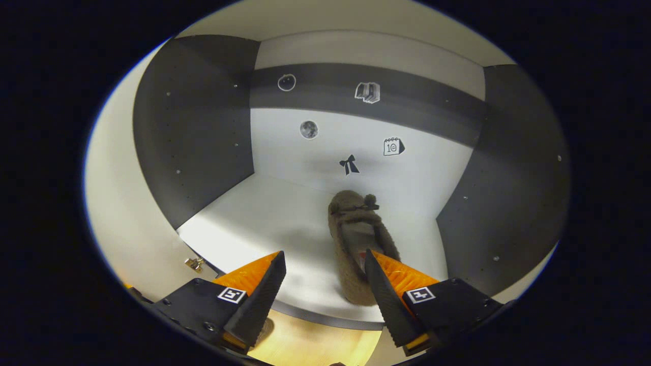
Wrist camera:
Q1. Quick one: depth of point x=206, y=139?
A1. Approximately 237 mm

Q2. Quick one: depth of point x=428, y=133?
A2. Approximately 241 mm

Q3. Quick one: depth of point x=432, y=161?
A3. Approximately 264 mm

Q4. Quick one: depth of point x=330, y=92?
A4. Approximately 257 mm

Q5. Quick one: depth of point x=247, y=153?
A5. Approximately 374 mm

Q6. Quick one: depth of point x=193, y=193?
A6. Approximately 239 mm

